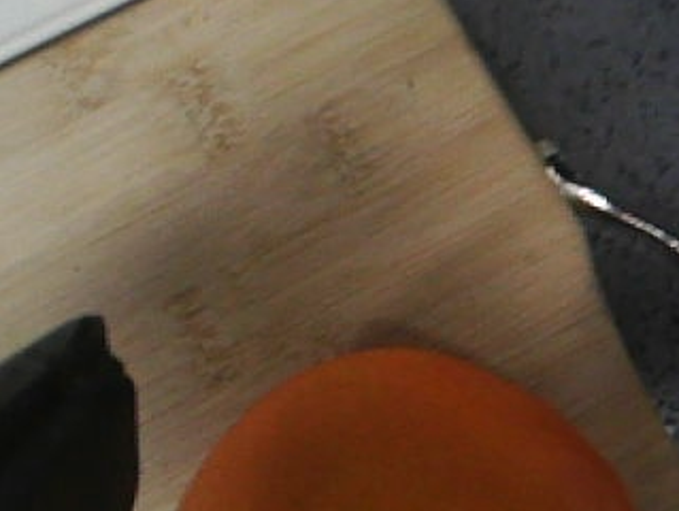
Prompt: Is point (626, 196) at a shallower depth than point (62, 407)?
Response: No.

Prompt: I'm checking: point (235, 365) further than 40 centimetres from the camera?
Response: No.

Prompt: What's nearer the camera in this picture, point (403, 239) or point (477, 497)?
Response: Point (477, 497).

Prompt: Along the viewing direction, how far away is point (509, 265)?
Response: 19.5 centimetres.

Prompt: What is the direct line distance between point (626, 196) and point (403, 239)?
Response: 4.9 centimetres.

Prompt: How far does the camera sit from point (592, 54)?
Response: 21.3 centimetres.

Prompt: Roughly how far is point (62, 407) from point (477, 497) in the actual scene?
Response: 6.4 centimetres.

